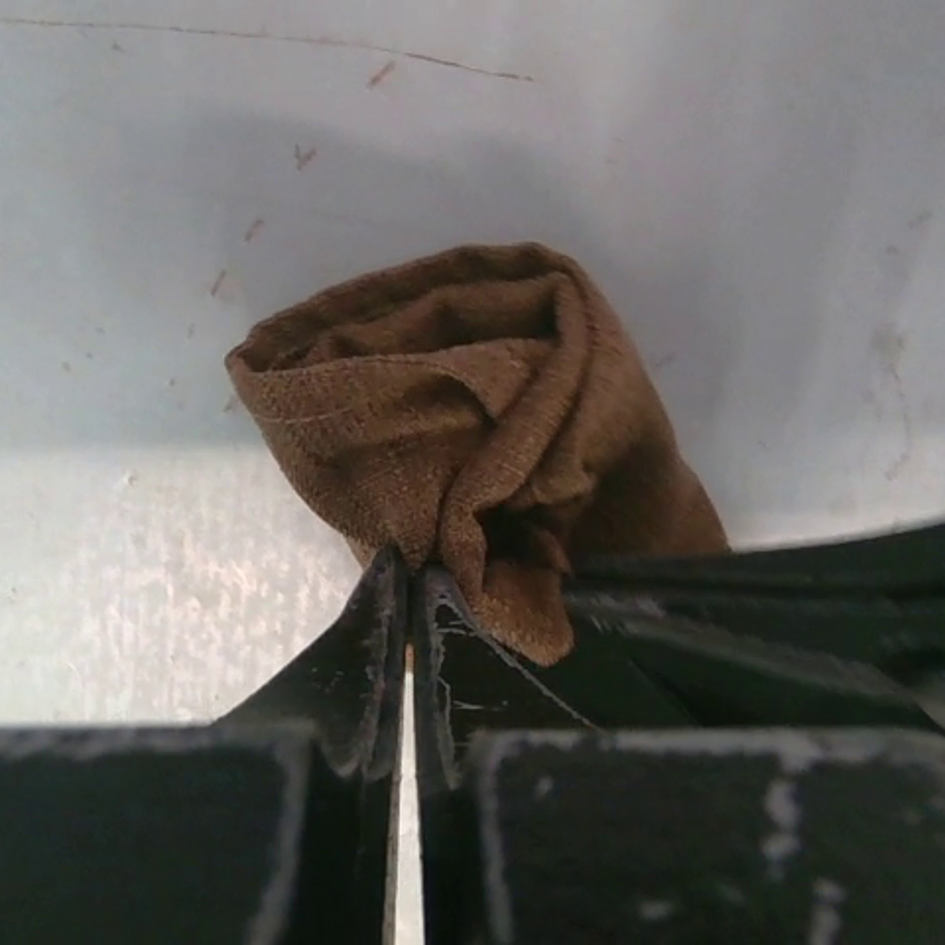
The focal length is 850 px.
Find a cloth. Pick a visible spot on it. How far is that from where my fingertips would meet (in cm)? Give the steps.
Where the fingertips would meet: at (414, 577), depth ~ 14.9 cm
Cloth: at (445, 388), depth ~ 13.7 cm
Forward = object depth - fingertip depth = 13.7 - 14.9 = -1.2 cm
Right of the fingertips ~ 0.5 cm
Down from the fingertips ~ -3.2 cm
Distance = sqrt(forward**2 + right**2 + down**2) = sqrt((-1.2)**2 + 0.5**2 + (-3.2)**2) = 3.5 cm
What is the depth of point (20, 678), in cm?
16.9
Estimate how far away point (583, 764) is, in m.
0.033
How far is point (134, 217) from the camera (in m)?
0.143
